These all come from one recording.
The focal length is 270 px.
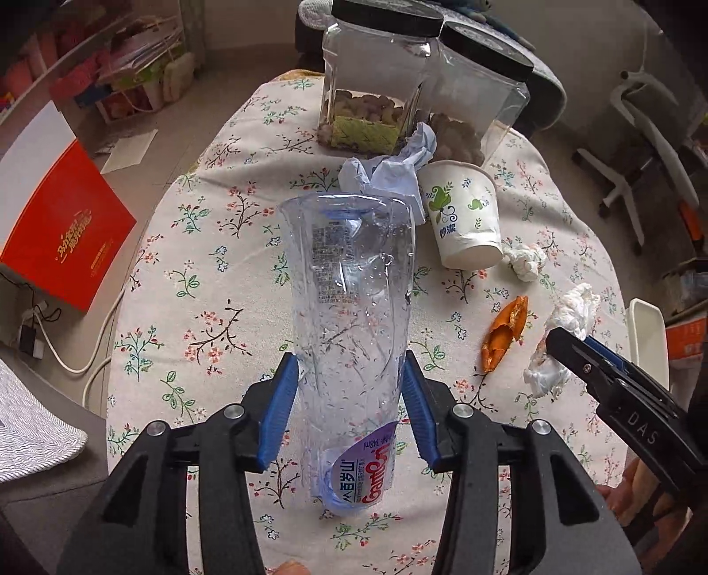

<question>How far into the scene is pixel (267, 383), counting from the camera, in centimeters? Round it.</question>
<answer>about 9 centimeters</answer>
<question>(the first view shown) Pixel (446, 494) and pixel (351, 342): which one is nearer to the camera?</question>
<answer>pixel (351, 342)</answer>
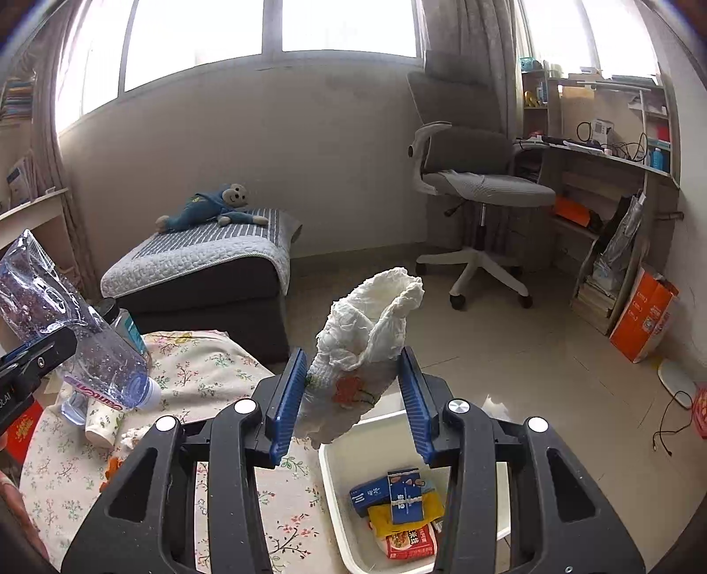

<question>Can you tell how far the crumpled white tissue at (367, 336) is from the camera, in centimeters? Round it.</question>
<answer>about 11 centimeters</answer>
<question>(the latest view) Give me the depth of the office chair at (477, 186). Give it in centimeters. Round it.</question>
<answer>about 76 centimeters</answer>
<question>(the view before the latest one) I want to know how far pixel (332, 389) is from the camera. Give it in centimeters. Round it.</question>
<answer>about 11 centimeters</answer>
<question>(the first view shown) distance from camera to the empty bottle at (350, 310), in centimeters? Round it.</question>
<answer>about 11 centimeters</answer>
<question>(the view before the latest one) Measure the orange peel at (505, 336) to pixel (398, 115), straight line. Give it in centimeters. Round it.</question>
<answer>about 22 centimeters</answer>
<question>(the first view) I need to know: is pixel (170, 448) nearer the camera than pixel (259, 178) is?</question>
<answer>yep</answer>
